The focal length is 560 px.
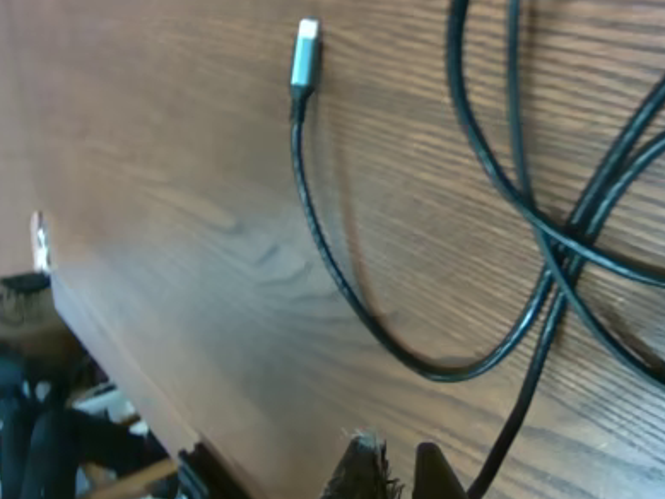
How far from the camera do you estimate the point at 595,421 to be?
17.2 cm

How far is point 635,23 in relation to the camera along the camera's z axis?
0.465ft

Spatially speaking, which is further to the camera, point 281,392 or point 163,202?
point 163,202

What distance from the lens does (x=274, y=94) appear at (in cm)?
28.2

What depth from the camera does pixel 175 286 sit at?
1.415 ft

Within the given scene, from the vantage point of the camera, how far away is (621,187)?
0.495 ft

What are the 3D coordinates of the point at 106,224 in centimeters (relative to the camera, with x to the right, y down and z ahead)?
(-19.9, -2.2, 53.0)

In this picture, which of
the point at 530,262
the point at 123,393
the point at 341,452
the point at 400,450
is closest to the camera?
the point at 530,262

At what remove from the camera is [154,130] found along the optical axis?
404mm

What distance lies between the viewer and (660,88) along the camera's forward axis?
0.453 ft

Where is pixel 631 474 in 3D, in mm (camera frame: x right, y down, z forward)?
(96, 72, 165)

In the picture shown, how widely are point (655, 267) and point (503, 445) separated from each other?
0.09 m

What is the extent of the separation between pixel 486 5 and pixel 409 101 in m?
0.05

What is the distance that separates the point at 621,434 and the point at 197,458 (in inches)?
13.86

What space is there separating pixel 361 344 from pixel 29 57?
20.72 inches

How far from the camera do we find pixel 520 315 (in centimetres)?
18.5

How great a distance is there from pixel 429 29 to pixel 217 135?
0.17 m

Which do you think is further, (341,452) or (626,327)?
(341,452)

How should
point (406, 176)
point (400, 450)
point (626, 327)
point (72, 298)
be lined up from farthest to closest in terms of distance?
point (72, 298) > point (400, 450) > point (406, 176) > point (626, 327)

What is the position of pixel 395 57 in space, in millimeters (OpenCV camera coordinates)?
(25, -74, 213)

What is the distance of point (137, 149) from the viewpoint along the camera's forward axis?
436 mm

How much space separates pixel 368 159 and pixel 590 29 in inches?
4.16

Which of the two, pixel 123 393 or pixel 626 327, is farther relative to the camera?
pixel 123 393
